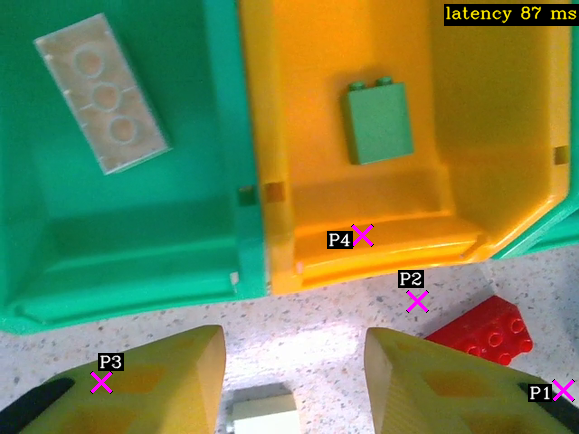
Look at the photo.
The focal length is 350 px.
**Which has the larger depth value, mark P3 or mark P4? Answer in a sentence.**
Of mark P3 and mark P4, the more remote from the camera is mark P4.

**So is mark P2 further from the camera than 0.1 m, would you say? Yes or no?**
yes

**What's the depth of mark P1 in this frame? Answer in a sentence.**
The image puts mark P1 at a depth of 0.253 m.

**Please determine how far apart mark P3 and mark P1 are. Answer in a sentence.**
The 3D distance between mark P3 and mark P1 comes to 0.315 m.

